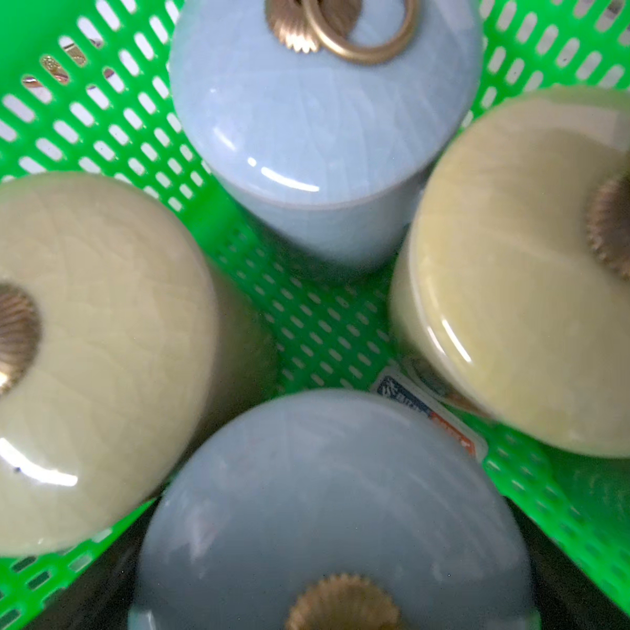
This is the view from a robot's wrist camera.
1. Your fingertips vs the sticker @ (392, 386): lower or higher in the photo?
lower
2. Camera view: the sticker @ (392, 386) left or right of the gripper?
right
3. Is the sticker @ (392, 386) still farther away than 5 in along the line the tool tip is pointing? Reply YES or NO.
NO
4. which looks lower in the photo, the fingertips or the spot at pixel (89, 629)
the spot at pixel (89, 629)
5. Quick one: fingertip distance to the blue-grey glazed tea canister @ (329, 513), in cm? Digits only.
3.4
